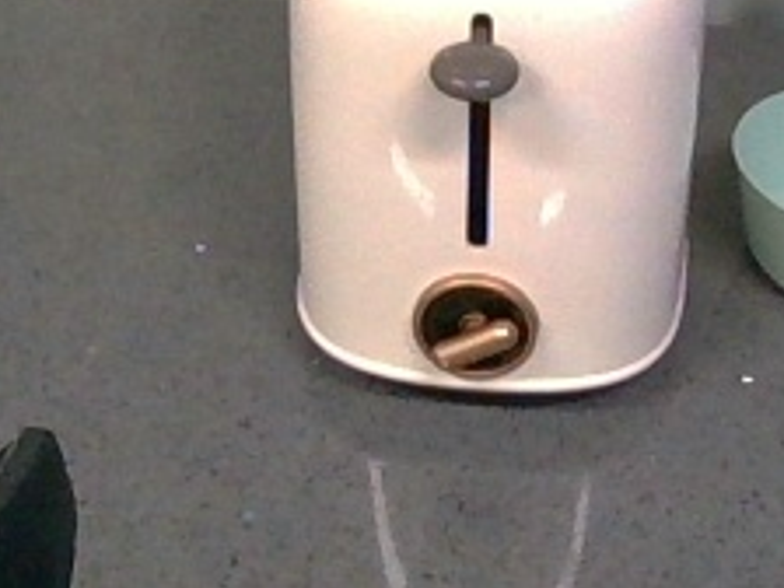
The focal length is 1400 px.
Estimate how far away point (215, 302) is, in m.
0.52
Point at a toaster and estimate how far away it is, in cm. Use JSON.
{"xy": [498, 54], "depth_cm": 37.9}
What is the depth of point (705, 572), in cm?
41.2
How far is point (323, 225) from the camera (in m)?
0.44
